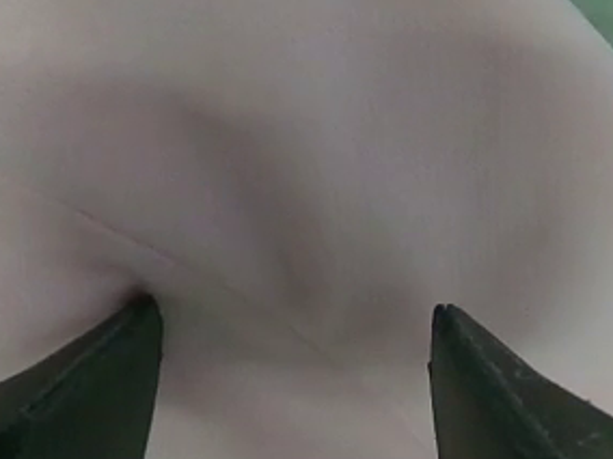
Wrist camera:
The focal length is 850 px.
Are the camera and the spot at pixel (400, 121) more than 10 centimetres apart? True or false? True
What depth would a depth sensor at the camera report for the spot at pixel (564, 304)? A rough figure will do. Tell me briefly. Approximately 17 centimetres.
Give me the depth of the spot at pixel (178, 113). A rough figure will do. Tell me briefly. Depth: 13 centimetres.
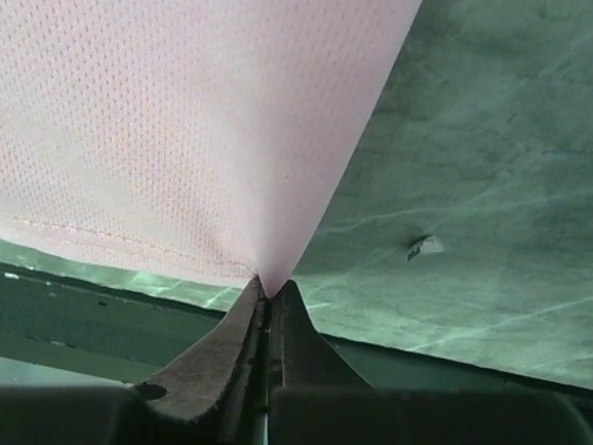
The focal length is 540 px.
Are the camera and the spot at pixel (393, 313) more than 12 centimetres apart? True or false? True
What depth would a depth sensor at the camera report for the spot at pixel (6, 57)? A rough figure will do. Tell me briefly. Approximately 10 centimetres.
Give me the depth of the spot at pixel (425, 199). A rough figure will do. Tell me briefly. Depth: 12 centimetres.
